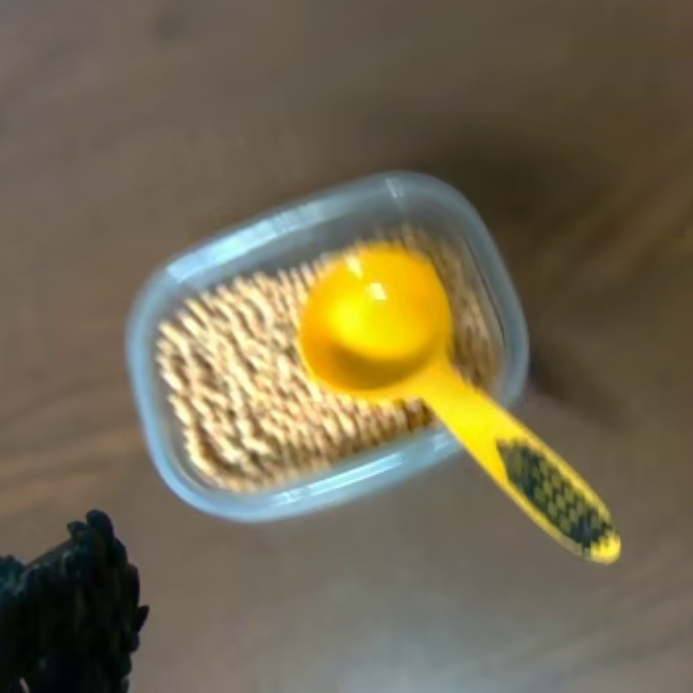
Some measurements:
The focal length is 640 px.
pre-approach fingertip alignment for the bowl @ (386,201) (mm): left by 18, then up by 10
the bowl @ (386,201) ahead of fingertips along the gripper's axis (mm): 198
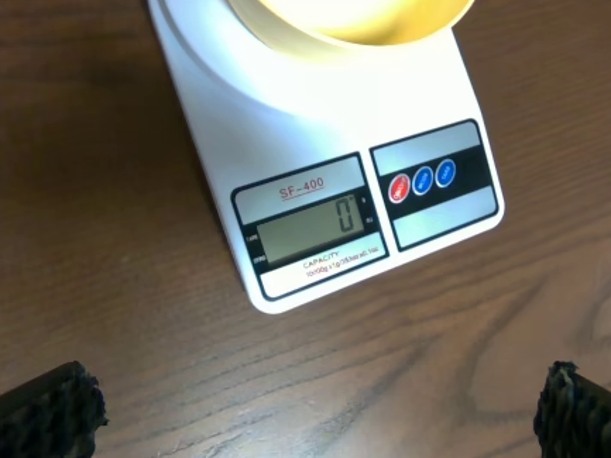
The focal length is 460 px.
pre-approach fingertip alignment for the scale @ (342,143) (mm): right by 10, then up by 14
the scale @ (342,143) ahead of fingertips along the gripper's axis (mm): 152
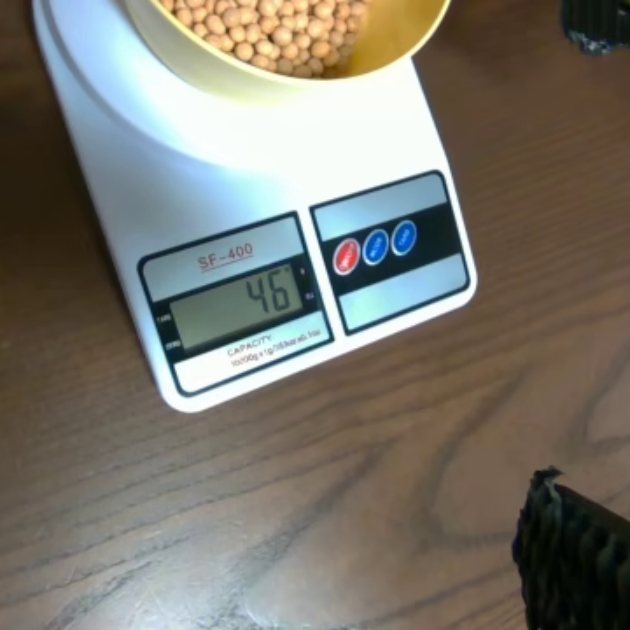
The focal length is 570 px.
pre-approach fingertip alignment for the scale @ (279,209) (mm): right by 11, then up by 11
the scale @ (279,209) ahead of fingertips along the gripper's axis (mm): 150
